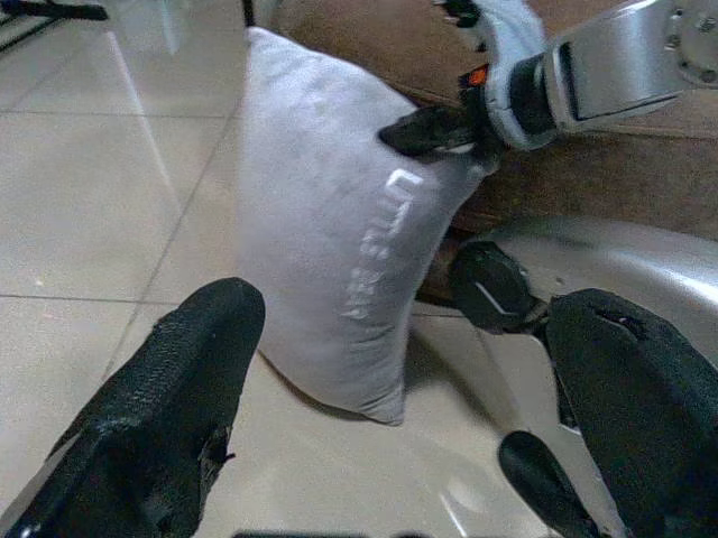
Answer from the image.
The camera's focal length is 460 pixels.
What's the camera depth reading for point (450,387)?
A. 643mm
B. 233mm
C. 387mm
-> A. 643mm
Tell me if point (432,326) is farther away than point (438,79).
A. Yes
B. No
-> A. Yes
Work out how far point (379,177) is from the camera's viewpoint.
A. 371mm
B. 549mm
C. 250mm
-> A. 371mm
